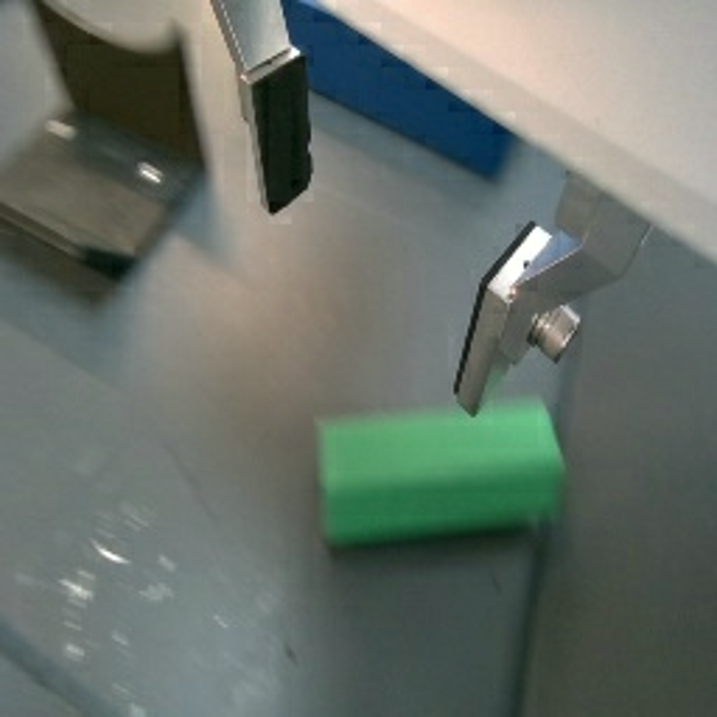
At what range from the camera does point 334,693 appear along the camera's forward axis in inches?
6.82

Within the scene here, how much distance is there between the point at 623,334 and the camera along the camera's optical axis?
246 mm

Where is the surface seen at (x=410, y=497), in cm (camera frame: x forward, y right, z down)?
(17.7, 2.4, 4.2)

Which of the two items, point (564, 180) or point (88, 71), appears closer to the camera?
point (88, 71)

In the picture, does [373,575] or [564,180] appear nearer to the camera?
[373,575]

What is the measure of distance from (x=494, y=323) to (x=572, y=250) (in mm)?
24

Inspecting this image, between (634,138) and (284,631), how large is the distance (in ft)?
0.58

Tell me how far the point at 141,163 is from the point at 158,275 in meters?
0.07

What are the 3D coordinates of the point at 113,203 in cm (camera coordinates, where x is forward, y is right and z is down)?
(27.4, -15.0, -7.4)

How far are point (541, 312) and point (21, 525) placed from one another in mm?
223

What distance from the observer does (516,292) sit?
0.336 feet

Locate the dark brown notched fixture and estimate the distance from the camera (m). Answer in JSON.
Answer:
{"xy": [99, 183], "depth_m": 0.281}

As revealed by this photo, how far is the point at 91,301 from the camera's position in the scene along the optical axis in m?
0.25

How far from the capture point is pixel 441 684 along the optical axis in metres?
0.18

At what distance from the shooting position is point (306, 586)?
0.19m

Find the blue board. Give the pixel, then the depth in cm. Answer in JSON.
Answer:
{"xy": [424, 113], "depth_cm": 31.0}

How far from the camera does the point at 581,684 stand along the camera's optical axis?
0.17m

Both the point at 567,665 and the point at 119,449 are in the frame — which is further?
the point at 119,449

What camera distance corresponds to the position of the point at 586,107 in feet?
0.20
